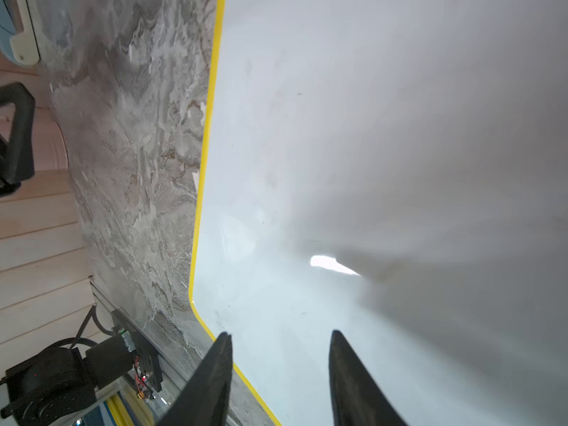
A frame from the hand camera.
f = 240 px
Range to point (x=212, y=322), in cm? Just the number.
22.1
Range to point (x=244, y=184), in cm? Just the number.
14.9
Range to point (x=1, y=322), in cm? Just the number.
50.9
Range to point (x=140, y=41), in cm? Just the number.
19.6
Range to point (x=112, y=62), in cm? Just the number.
24.2
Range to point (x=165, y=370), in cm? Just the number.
34.8
